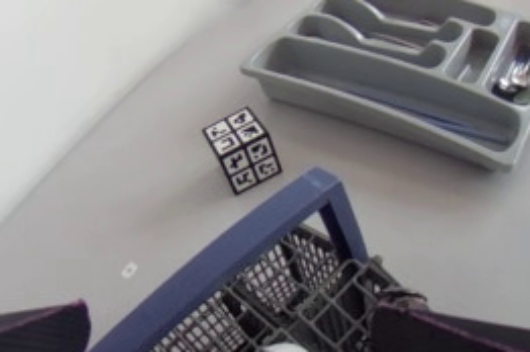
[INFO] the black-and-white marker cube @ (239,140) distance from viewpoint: 47.9 centimetres.
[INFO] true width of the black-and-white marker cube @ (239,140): 5.8 centimetres.
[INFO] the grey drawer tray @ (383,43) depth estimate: 58.2 centimetres.
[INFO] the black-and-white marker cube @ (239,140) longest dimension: 8.1 centimetres.
